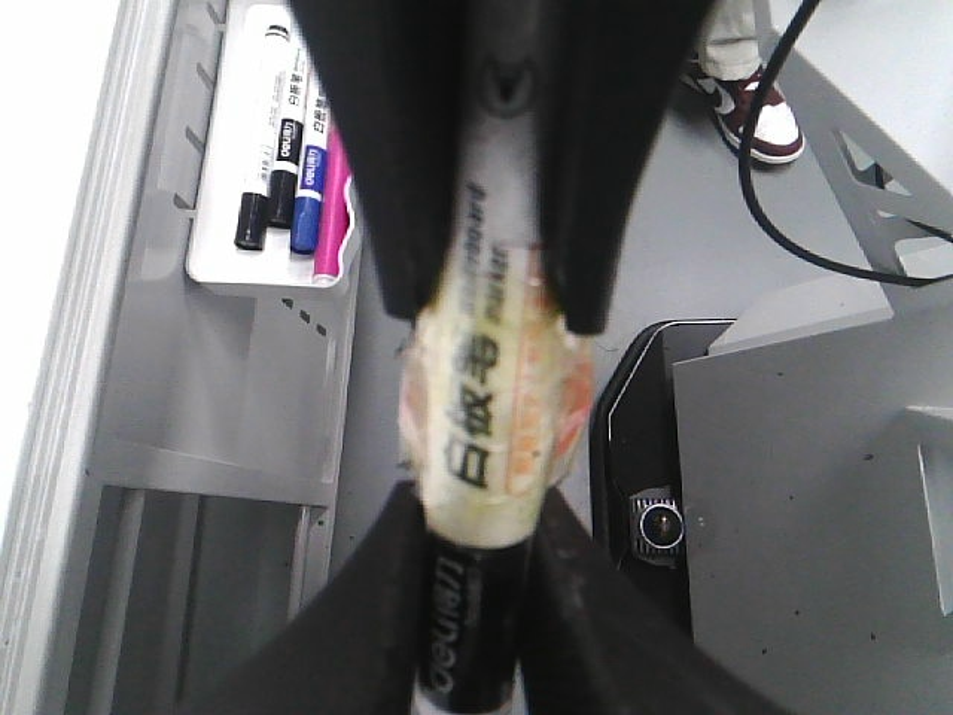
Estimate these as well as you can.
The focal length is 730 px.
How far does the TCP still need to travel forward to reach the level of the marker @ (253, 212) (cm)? 31.9
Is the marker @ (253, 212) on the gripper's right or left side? left
